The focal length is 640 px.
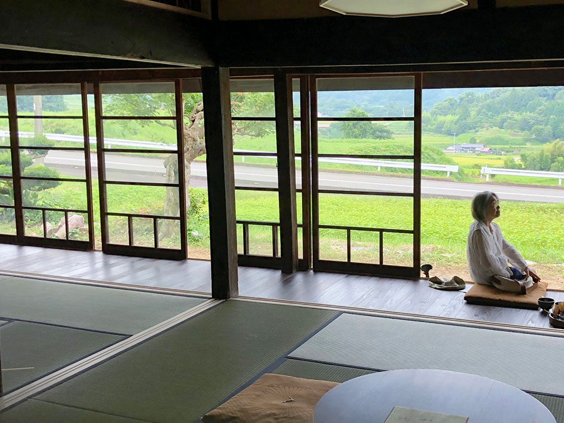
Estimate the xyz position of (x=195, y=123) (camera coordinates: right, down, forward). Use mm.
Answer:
(-1065, -1094, 8090)

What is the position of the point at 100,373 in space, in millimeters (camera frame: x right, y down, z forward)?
(-1166, 1049, 4265)

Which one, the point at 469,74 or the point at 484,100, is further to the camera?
the point at 484,100

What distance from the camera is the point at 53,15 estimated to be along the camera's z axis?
3.89 meters

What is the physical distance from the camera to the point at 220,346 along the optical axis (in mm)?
4679

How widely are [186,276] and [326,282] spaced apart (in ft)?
4.89

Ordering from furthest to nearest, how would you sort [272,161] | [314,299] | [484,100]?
[484,100] > [272,161] > [314,299]

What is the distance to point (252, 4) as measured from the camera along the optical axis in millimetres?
5325

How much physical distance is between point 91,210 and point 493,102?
22.7 feet

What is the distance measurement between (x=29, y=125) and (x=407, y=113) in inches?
199

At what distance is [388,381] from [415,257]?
3.53 m

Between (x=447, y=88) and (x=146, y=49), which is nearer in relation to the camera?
(x=146, y=49)

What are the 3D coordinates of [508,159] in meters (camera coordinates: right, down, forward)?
(3.92, -0.90, 10.80)

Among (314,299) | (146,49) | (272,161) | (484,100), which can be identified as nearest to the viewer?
(146,49)

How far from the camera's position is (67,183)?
8467 millimetres

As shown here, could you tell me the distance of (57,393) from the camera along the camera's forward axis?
3.97 meters

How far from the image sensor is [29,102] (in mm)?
8606

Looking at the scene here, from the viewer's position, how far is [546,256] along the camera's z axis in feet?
32.1

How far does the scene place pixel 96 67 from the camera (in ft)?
20.2

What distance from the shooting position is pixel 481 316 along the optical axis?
17.2ft

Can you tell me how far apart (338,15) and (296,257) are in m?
2.90

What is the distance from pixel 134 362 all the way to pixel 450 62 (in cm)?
308

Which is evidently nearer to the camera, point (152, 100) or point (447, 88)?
point (447, 88)
